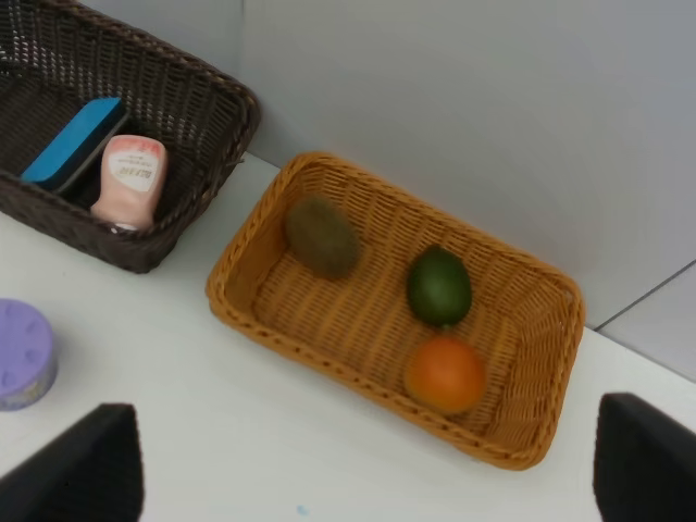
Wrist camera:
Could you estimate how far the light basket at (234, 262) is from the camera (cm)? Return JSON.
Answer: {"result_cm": 53.2}
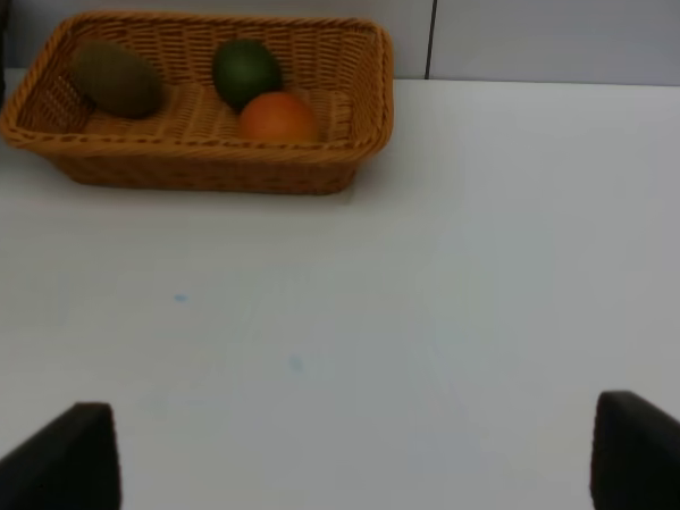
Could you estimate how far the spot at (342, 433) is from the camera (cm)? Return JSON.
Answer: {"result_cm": 41.1}
